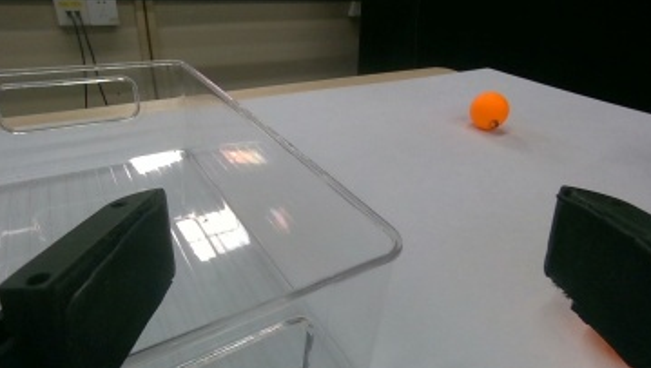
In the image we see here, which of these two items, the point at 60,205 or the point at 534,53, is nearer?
the point at 60,205

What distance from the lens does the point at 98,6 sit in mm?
1229

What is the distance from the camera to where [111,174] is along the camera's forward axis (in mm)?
296

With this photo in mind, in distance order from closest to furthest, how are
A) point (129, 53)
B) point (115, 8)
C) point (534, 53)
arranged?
1. point (534, 53)
2. point (115, 8)
3. point (129, 53)

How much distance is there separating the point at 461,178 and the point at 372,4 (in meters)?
1.267

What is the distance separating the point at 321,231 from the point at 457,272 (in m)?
0.108

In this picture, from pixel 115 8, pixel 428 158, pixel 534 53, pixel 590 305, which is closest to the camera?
pixel 590 305

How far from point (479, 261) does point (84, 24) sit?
143.1cm

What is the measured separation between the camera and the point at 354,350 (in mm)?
136

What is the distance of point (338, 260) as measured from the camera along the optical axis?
0.158 meters

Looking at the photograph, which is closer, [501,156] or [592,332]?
[592,332]

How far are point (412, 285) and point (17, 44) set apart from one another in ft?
4.858

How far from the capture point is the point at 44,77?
0.834 ft

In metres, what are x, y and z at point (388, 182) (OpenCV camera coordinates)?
(0.051, -0.002, 0.320)

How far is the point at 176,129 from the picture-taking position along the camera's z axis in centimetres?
32.7

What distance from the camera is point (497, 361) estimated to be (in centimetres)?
18.0

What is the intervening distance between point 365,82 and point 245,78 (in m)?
1.145

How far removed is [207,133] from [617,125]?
487 mm

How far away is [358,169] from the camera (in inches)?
13.17

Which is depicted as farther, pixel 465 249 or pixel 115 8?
pixel 115 8

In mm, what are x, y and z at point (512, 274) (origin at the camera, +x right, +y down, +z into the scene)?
(110, 53, 233)

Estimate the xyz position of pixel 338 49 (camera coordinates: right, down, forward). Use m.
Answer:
(0.059, -0.629, 1.833)

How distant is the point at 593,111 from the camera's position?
0.523m
